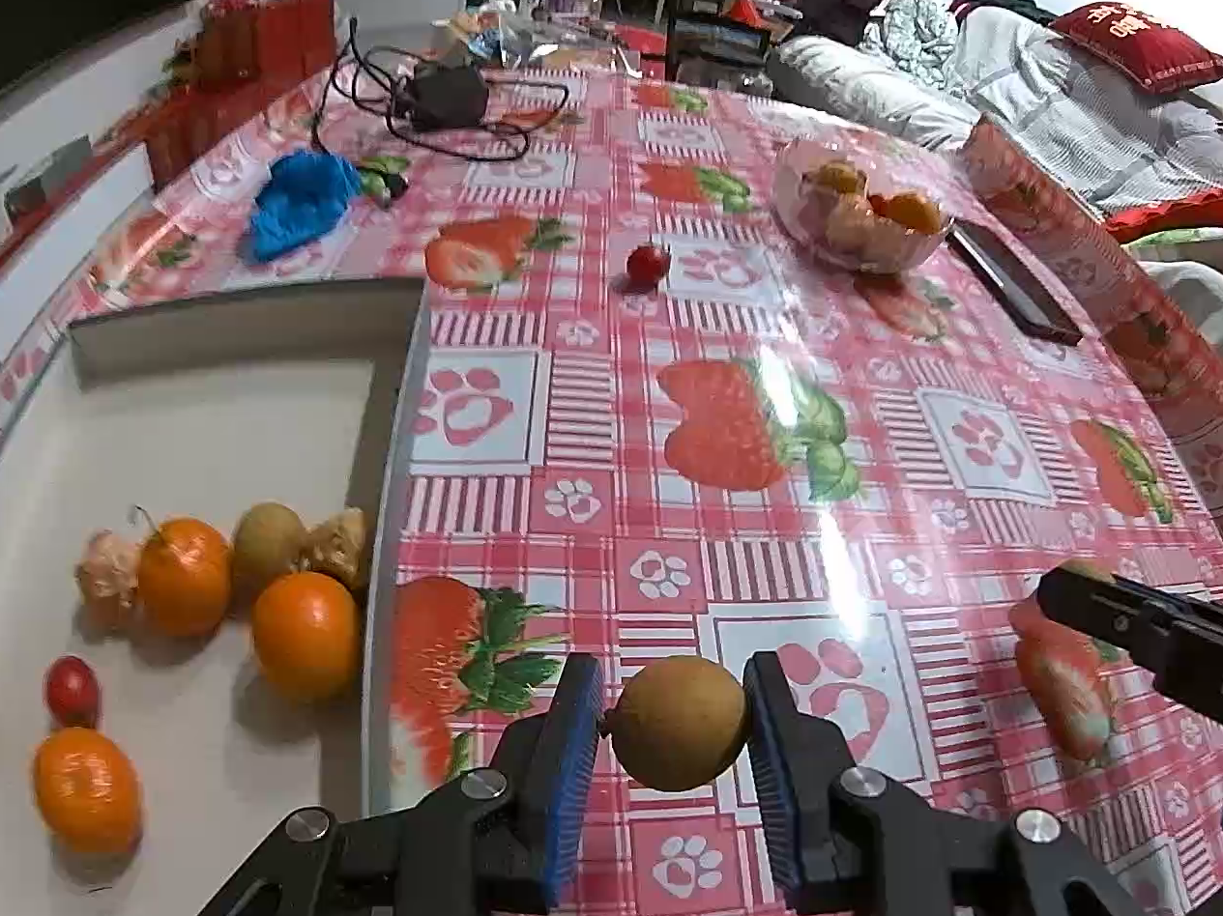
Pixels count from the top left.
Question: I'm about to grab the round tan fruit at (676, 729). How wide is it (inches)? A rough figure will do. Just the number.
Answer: 1

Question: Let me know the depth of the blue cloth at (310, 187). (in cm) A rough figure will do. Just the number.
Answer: 28

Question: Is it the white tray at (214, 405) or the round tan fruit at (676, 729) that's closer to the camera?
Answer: round tan fruit

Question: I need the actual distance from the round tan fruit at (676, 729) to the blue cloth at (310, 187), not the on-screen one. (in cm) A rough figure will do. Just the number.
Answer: 38

